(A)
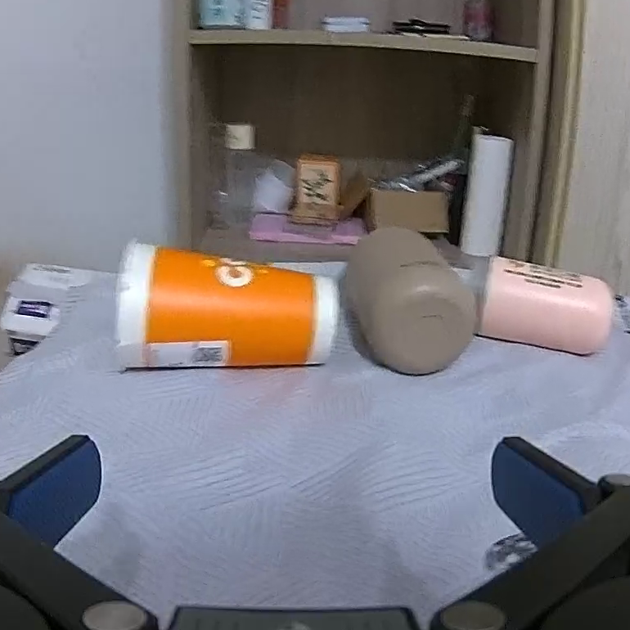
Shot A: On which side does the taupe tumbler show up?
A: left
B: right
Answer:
B
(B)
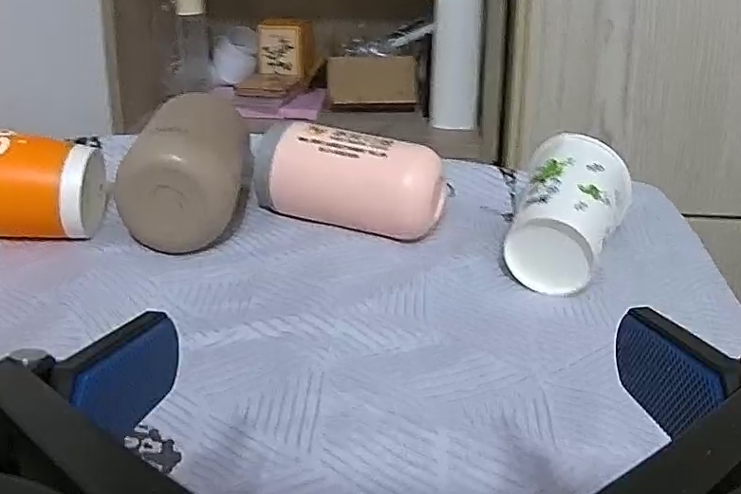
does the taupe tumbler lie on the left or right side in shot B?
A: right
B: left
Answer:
B
